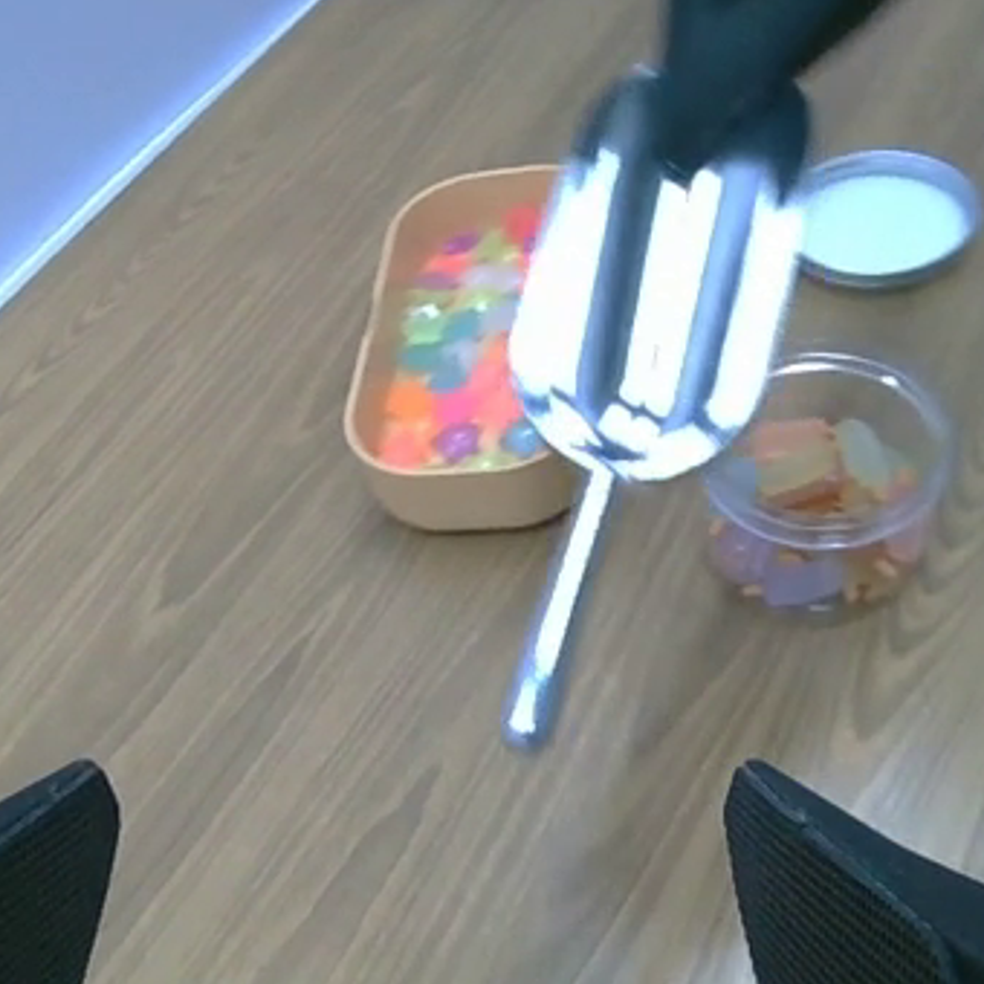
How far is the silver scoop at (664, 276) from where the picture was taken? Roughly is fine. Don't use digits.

twenty-eight centimetres

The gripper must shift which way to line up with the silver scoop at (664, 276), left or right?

right

